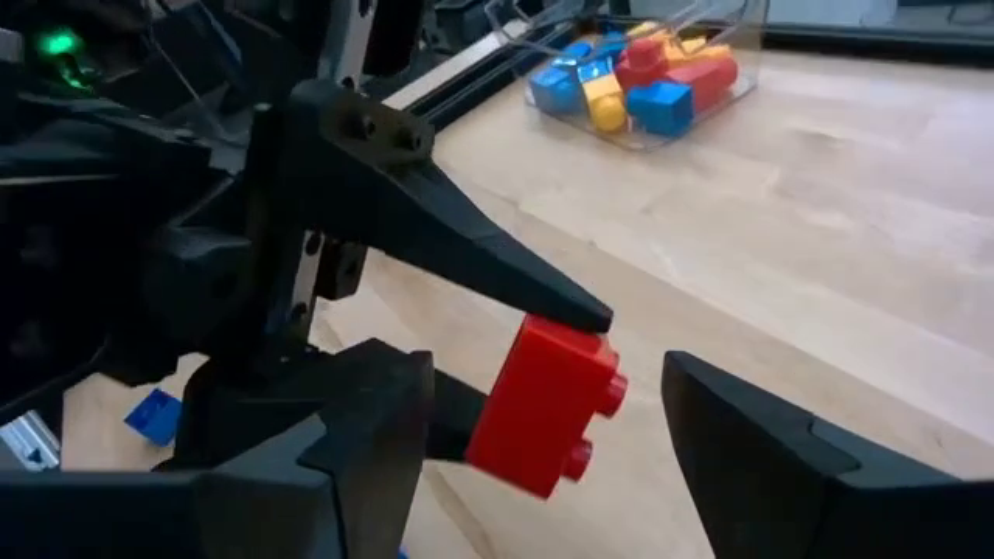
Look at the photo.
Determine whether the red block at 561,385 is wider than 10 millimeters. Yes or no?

yes

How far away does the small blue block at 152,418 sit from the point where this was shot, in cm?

roughly 37.8 centimeters

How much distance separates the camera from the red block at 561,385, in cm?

roughly 10.3 centimeters

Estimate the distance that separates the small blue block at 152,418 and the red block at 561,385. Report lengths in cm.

roughly 39.8 centimeters

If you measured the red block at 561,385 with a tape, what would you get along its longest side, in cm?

roughly 3.7 centimeters

